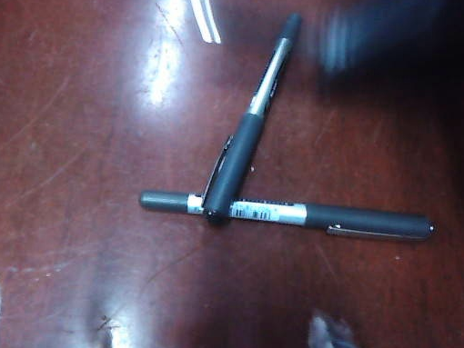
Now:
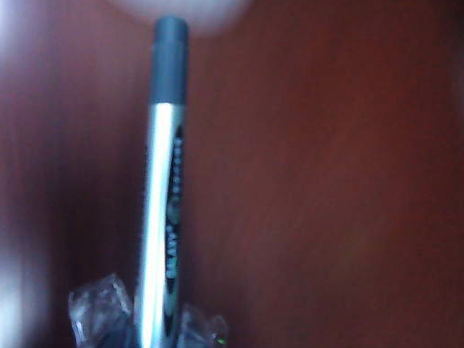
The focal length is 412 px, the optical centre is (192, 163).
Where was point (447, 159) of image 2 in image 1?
out of view
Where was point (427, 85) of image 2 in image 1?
out of view
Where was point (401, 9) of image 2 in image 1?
out of view
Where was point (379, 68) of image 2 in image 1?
out of view
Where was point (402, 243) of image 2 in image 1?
out of view
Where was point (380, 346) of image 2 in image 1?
out of view
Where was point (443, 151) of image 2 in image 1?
out of view
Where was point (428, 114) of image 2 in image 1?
out of view
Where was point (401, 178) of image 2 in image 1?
out of view
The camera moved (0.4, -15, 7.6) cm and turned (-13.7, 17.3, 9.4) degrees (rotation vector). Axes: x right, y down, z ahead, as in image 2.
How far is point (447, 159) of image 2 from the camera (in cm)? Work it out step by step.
Same point in image 1: out of view, so can't triangulate
Depth ≈ 18.8 cm
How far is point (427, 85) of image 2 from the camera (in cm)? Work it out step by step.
Same point in image 1: out of view, so can't triangulate
Depth ≈ 18.9 cm
